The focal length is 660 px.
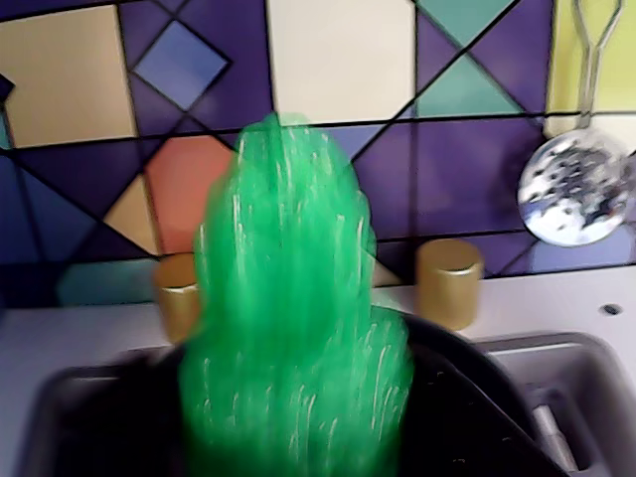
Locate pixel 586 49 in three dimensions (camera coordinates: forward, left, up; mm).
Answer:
(251, -97, 74)

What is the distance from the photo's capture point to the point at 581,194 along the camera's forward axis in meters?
0.260

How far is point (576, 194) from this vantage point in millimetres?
261

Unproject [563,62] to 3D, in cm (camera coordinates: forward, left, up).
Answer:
(25.3, -8.9, 6.9)

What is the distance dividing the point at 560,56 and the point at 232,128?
0.437 ft

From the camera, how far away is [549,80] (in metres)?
0.256

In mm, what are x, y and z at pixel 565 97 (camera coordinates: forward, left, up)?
(260, -92, 56)

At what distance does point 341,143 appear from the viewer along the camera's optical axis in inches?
10.33

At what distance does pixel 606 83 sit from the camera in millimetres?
258

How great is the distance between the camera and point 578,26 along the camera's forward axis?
0.246 meters

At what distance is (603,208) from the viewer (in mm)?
261

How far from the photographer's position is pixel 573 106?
262 millimetres

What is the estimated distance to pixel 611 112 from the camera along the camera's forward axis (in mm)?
264
